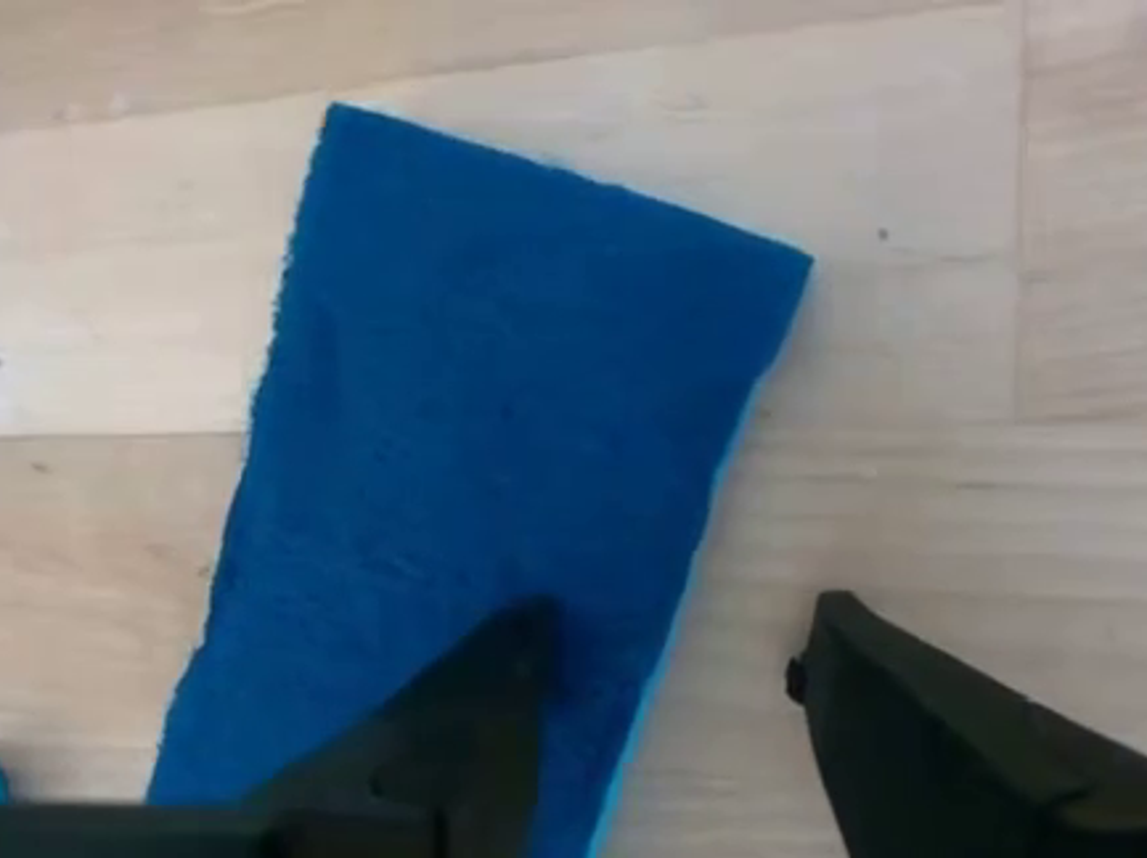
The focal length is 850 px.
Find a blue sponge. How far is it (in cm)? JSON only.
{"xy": [531, 321], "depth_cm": 9.5}
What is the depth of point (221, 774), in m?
0.114
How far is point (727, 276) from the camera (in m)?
0.092
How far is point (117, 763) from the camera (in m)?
0.124
